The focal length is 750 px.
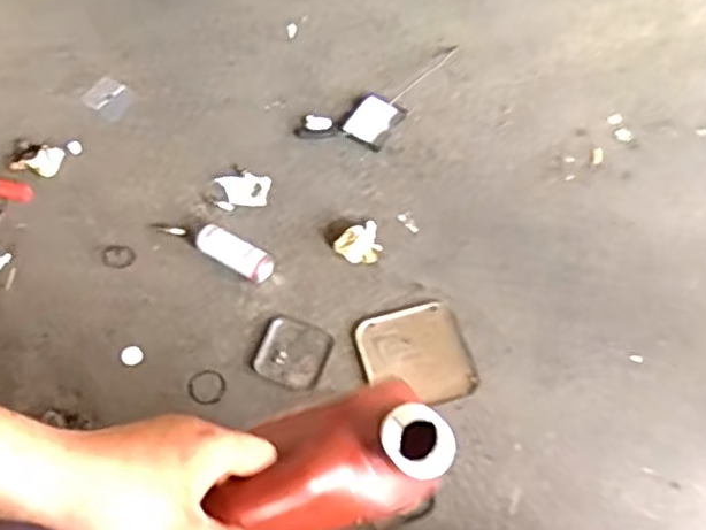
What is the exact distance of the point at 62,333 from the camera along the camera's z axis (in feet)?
5.136

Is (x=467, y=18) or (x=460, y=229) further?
(x=467, y=18)

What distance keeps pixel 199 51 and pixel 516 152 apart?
32.93 inches

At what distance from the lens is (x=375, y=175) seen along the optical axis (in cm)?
173.7

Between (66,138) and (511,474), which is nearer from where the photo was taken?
(511,474)

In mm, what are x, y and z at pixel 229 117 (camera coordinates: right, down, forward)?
(-303, -361, 1828)

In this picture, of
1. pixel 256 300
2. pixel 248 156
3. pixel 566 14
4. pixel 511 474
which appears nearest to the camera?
pixel 511 474

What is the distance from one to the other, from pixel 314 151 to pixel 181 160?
0.316m

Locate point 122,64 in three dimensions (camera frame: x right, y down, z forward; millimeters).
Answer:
(-583, -506, 1882)

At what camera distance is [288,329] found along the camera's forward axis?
60.92 inches

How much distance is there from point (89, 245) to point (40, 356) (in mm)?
266

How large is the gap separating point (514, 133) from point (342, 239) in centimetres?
51.6

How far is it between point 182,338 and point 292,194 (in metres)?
0.416

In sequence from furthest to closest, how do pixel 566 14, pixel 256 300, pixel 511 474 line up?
pixel 566 14 > pixel 256 300 > pixel 511 474

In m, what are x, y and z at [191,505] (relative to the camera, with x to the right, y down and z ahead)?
(-0.091, 0.135, 0.426)

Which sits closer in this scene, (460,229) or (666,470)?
(666,470)

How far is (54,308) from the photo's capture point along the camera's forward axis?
158.2cm

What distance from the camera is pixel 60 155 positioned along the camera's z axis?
5.738ft

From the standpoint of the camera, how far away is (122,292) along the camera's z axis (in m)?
1.608

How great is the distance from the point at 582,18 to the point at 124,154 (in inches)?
48.24

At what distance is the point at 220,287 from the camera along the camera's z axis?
1.596 m

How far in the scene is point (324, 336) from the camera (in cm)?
154.5

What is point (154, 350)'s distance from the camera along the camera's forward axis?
5.084 ft
